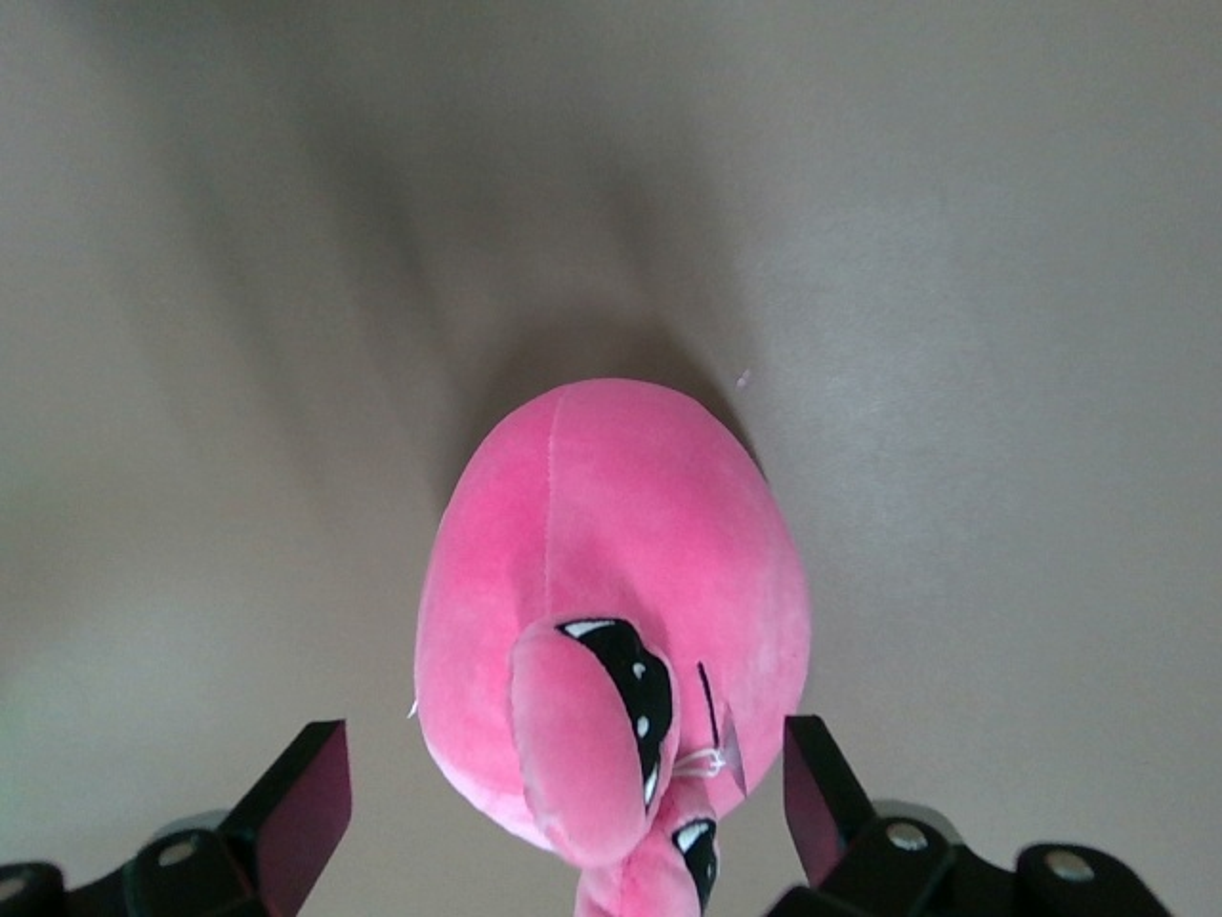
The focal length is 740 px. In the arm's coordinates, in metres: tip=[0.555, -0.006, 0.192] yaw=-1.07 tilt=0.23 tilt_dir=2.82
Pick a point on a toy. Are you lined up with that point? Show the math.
Toy: at (613, 639)
Where the gripper would land: (590, 664)
Error right in the picture ≈ 0.004 m
Error up in the picture ≈ 0.001 m
Picture right, in the arm's axes = (cos(yaw), sin(yaw)) = (cos(-1.07), sin(-1.07)) = (0.480, -0.877)
Picture up, in the arm's axes = (-sin(yaw), cos(yaw)) = (0.877, 0.480)
Move = error right × picture right + error up × picture up = 0.004 × (0.480, -0.877) + 0.001 × (0.877, 0.480) = (0.003, -0.003) m
Target = tip + move = (0.555, -0.006) + (0.003, -0.003) = (0.558, -0.009) m
Length of the move = √(0.003² + (-0.003)²) = 0.004 m
Lined up (within 0.02 m)? 0.004 < 0.02, so yes
